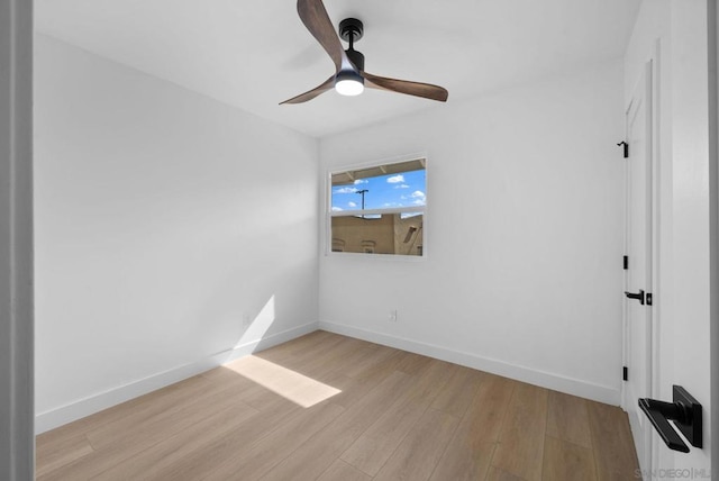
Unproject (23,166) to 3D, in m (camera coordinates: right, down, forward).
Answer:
(-0.41, -0.09, 0.37)

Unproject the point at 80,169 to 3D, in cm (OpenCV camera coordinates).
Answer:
(-193, -49, 210)

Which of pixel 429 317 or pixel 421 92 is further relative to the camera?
pixel 429 317

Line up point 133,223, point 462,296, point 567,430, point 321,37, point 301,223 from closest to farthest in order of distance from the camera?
point 321,37 → point 567,430 → point 133,223 → point 462,296 → point 301,223

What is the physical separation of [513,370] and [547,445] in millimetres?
833

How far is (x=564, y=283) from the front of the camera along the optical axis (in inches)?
95.9

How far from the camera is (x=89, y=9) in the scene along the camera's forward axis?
1.76 m

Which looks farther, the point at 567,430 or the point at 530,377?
the point at 530,377

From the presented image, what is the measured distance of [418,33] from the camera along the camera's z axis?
197 cm

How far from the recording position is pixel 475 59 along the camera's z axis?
2254mm

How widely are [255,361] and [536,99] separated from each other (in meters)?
3.51

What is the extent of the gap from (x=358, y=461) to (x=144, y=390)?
183cm

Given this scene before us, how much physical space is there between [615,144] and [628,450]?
2.01 metres

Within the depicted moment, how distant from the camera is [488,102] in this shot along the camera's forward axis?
2771 millimetres

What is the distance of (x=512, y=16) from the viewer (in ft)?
5.97

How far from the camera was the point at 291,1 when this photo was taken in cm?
172

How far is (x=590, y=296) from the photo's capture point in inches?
91.8

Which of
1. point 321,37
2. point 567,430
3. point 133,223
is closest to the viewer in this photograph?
point 321,37

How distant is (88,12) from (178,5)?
0.57 metres

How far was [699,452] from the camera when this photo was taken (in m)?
0.51

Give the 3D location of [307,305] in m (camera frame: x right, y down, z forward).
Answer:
(-0.67, 0.82, 3.87)

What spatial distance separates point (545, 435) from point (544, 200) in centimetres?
171

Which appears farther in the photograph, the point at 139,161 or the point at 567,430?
the point at 139,161
